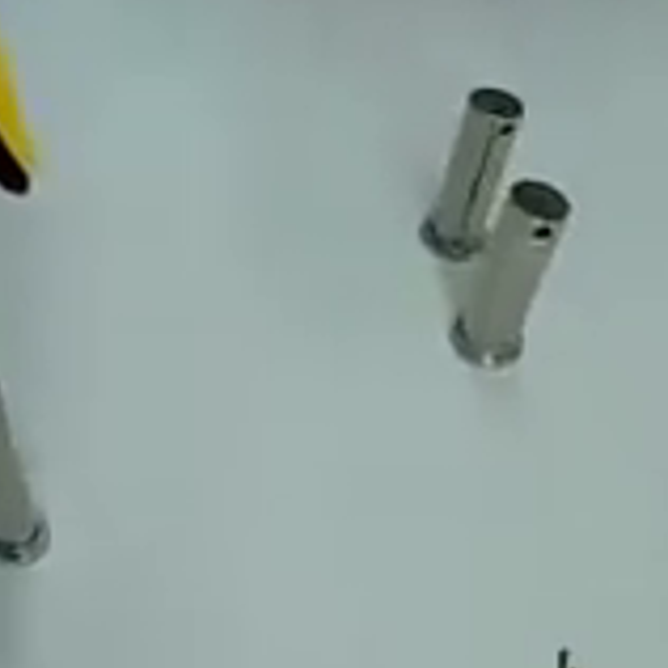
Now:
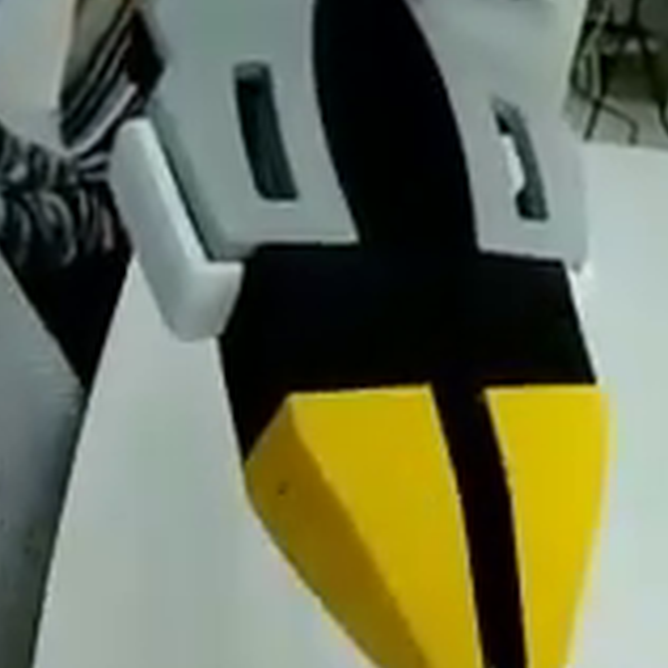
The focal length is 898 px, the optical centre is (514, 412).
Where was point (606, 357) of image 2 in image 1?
[180, 107]
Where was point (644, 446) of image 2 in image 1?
[190, 182]
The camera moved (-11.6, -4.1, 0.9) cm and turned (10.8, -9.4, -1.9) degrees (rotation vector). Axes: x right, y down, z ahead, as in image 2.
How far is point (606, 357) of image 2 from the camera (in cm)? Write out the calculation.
In image 1: (180, 107)
Lens distortion: too large to triangulate
Depth ≈ 37.3 cm
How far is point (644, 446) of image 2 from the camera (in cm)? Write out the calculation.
In image 1: (190, 182)
Lens distortion: too large to triangulate
Depth ≈ 33.8 cm
